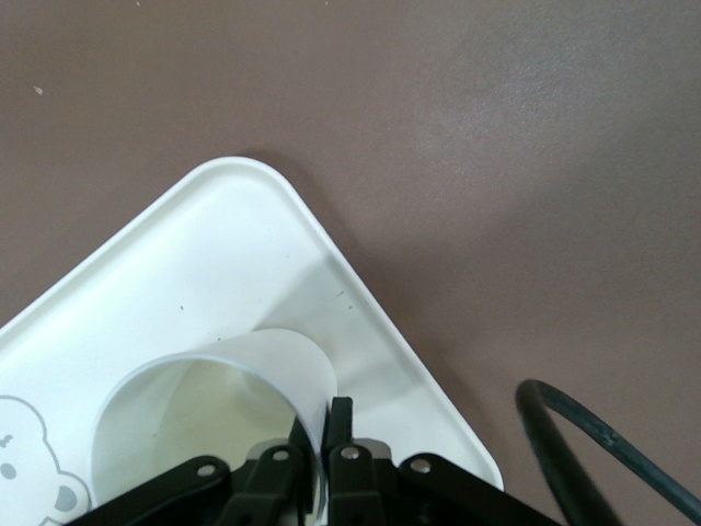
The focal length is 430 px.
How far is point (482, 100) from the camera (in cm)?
18.8
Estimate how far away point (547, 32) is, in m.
0.182
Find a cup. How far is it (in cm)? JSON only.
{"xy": [225, 397], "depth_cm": 20.0}
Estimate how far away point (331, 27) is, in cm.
18.9
